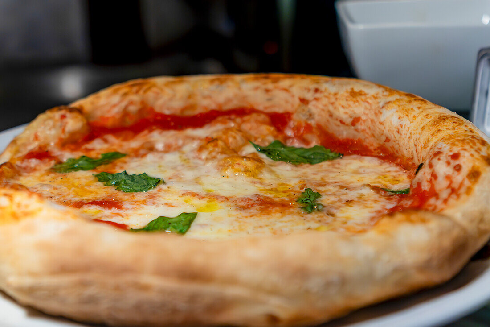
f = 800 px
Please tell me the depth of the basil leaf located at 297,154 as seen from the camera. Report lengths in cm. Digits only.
45.7

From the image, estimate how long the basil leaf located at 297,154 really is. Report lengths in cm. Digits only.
5.3

